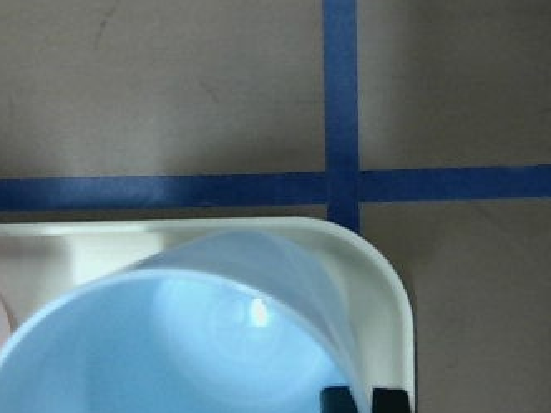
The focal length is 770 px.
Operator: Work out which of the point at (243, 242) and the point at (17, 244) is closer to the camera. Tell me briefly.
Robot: The point at (243, 242) is the nearer one.
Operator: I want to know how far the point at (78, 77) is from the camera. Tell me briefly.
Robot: 23.2 centimeters.
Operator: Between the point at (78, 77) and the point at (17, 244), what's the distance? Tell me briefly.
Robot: Looks like 5.4 centimeters.
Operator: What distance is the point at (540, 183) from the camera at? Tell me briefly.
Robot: I'd estimate 22.7 centimeters.
